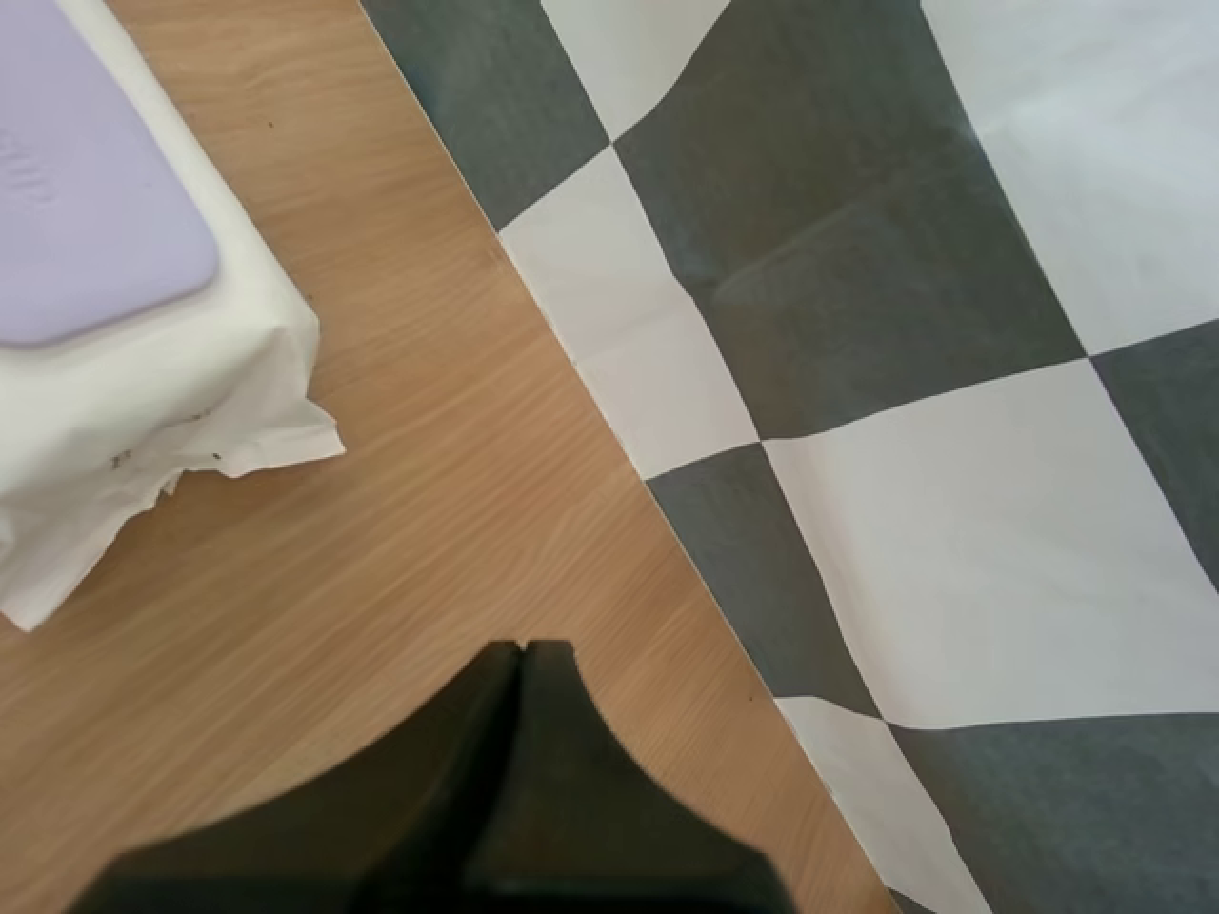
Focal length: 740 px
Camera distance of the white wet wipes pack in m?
0.207 m from the camera.

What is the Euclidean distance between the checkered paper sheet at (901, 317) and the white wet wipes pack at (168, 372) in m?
0.234 m

